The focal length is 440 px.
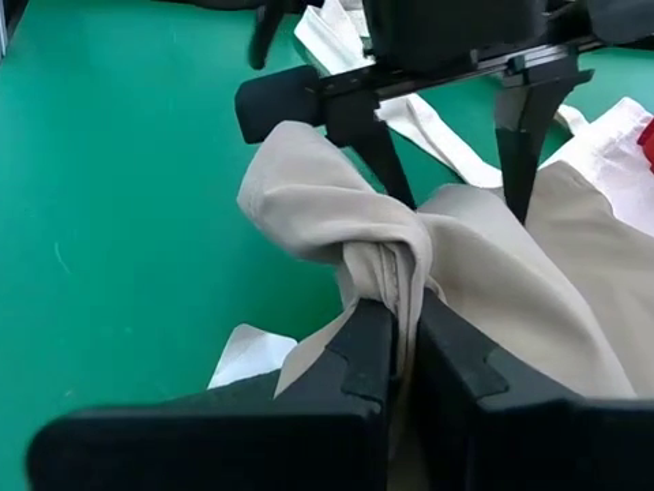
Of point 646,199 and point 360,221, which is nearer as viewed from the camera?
point 360,221

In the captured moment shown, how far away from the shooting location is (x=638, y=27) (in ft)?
0.572

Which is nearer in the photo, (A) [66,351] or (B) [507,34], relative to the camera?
(B) [507,34]

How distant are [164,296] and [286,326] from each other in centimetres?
6.5

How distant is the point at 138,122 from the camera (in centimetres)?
30.3

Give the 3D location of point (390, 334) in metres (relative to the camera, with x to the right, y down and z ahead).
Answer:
(0.012, 0.017, 0.084)

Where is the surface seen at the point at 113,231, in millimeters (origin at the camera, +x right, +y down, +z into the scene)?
(-118, -8, 252)

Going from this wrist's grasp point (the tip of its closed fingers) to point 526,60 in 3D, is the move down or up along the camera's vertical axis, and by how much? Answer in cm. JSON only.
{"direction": "up", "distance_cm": 10.0}

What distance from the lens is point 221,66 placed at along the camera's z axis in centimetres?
34.9

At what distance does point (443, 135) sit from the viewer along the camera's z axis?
13.17 inches

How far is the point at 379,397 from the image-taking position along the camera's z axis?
0.202ft

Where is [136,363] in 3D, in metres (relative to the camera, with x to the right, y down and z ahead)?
(-0.089, 0.055, 0.212)

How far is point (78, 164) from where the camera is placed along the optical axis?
0.275m

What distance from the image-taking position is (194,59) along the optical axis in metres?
0.350

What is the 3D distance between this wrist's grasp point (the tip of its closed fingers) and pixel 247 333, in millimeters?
134

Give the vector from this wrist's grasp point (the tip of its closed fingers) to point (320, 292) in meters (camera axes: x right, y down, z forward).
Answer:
(-0.019, 0.008, 0.139)

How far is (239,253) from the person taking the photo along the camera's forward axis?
0.835 ft

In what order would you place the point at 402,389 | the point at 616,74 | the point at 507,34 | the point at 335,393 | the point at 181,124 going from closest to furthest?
the point at 335,393 < the point at 402,389 < the point at 507,34 < the point at 181,124 < the point at 616,74

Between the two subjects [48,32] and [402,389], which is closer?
[402,389]

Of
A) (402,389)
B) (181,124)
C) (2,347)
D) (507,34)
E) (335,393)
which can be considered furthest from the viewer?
(181,124)

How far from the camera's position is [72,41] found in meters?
0.339

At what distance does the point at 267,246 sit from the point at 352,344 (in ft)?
0.613

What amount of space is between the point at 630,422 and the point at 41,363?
0.770ft

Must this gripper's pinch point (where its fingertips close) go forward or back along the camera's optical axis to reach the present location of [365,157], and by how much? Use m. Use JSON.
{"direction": "forward", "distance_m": 0.102}

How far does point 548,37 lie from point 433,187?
0.421 ft

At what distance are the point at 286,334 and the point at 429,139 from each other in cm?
18.6

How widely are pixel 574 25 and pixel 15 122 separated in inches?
12.54
